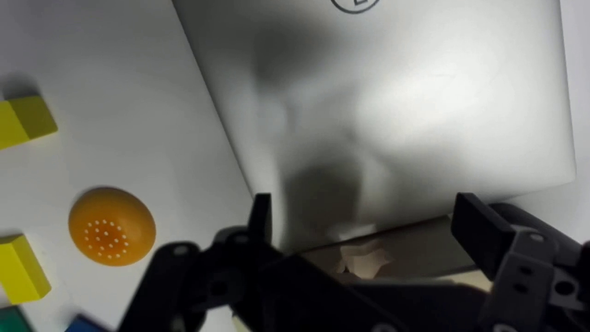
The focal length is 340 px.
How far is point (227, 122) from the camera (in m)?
0.228
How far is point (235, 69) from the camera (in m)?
0.217
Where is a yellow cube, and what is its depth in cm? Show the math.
Position in the image: (27, 123)
Edges: (17, 99), (29, 140)
Span in pixels = √((29 - 17)² + (140 - 99)²) = 43 px
Real span ≈ 2.9 cm
Depth = focal length · real span / span in pixels = 340 · 2.9 / 43 = 22.9 cm
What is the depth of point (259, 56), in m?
0.214
